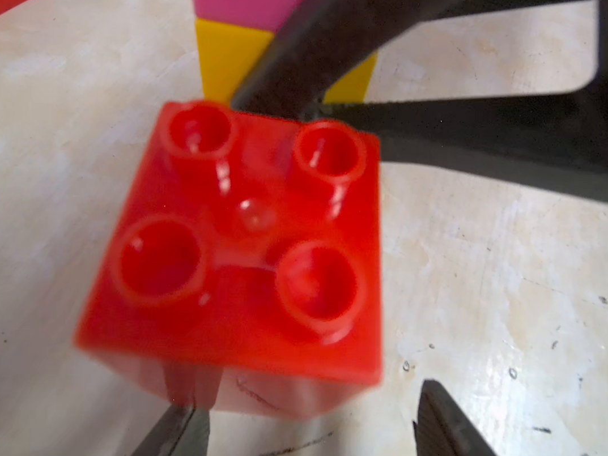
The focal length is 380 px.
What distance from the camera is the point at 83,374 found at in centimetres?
12.4

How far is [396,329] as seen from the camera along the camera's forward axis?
0.143 m

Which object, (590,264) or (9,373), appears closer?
(9,373)

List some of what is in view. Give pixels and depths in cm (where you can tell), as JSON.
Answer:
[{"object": "red brick", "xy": [241, 254]}, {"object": "yellow brick", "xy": [228, 55], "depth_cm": 6.4}]

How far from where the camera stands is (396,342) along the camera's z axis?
141 millimetres

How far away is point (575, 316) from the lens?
154 millimetres

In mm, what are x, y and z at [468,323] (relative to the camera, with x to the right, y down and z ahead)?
(63, 33, 148)

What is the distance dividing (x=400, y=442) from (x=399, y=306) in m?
0.041

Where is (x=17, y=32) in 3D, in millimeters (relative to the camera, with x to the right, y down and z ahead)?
(-142, -91, 182)

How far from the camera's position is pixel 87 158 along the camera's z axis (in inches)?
6.18

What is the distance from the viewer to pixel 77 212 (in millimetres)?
147

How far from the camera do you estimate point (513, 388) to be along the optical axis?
140 millimetres

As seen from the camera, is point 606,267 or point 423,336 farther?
point 606,267

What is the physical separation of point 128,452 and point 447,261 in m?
0.127

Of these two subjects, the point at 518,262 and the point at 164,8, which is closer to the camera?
the point at 518,262

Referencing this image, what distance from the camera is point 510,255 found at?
0.163 m

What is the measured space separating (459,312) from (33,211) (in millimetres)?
166

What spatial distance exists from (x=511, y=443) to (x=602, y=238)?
0.100 m
